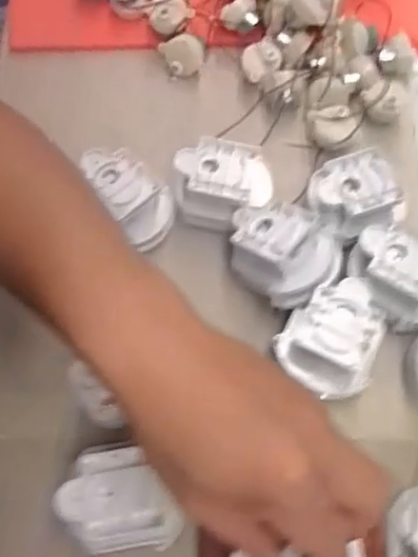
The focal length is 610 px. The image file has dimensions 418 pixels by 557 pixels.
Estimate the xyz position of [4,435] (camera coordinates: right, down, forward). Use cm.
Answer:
(-13.5, 10.2, 40.7)

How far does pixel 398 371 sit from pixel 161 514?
18.0cm

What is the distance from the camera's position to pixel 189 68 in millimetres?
493

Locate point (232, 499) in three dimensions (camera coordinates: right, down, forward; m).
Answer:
(0.010, 0.091, 0.261)

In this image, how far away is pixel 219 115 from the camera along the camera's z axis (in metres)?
0.503

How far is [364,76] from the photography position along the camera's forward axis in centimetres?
47.9

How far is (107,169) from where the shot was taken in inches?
16.57

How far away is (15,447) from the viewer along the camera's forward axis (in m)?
0.407

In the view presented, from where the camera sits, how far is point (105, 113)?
1.699 ft

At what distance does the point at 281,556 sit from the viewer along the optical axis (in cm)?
30.3

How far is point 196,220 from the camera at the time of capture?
0.435m

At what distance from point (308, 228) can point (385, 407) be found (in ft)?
0.420

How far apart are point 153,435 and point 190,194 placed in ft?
0.657

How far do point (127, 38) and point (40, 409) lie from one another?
1.029 feet

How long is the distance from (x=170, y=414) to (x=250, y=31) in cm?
36.3

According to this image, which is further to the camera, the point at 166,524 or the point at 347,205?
the point at 347,205

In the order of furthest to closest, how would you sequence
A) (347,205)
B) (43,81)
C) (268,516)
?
1. (43,81)
2. (347,205)
3. (268,516)

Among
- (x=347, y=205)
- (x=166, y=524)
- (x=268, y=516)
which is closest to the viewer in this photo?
(x=268, y=516)

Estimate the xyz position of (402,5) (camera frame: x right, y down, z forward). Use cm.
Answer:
(18.0, -25.5, 55.9)

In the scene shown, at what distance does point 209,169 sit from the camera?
1.390ft

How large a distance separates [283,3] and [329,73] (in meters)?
0.071

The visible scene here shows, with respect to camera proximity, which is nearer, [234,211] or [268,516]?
[268,516]

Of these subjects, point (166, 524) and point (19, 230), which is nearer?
point (19, 230)
